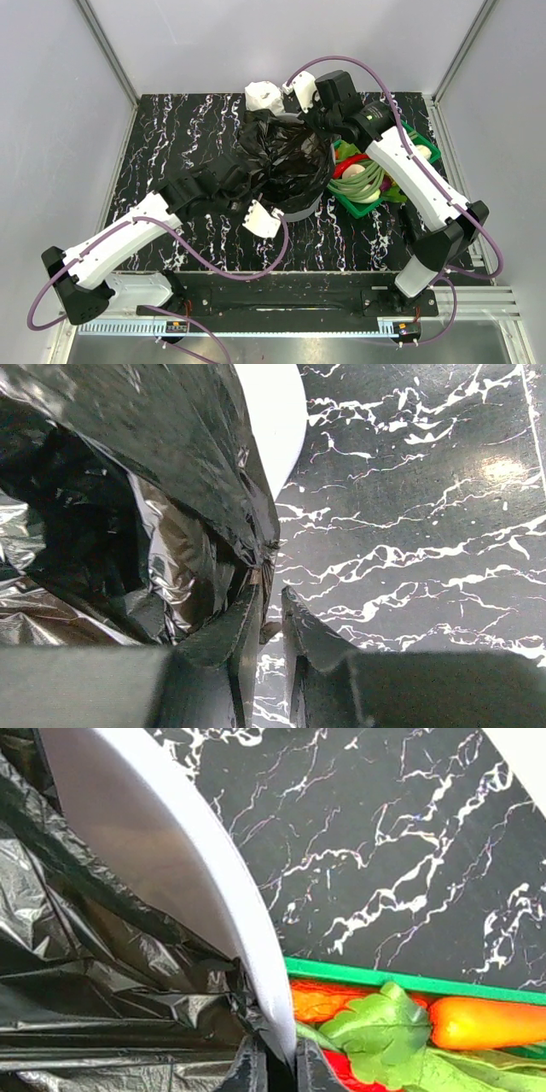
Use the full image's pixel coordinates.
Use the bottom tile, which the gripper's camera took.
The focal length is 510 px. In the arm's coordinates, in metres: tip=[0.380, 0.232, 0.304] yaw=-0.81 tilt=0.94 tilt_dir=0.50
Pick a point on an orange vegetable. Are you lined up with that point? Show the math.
Orange vegetable: pixel (508, 1023)
Going straight down, the gripper lands at: (285, 1051)
Offset right in the picture ≈ 0.277 m
Offset up in the picture ≈ -0.007 m, after correcting for the viewing angle (in raw pixels, the point is above the landing spot)
Picture right, in the arm's axes = (cos(yaw), sin(yaw)) = (cos(-0.81), sin(-0.81)) = (0.689, -0.724)
Picture up, in the arm's axes = (-sin(yaw), cos(yaw)) = (0.724, 0.689)
Move = offset right × picture right + offset up × picture up = 0.277 × (0.689, -0.724) + (-0.007) × (0.724, 0.689) = (0.186, -0.205) m
Goal = tip + move = (0.380, 0.232) + (0.186, -0.205) = (0.566, 0.027) m
Distance to move = √(0.186² + (-0.205)²) = 0.277 m
Lined up (within 0.02 m)? 0.277 ≥ 0.02, so no
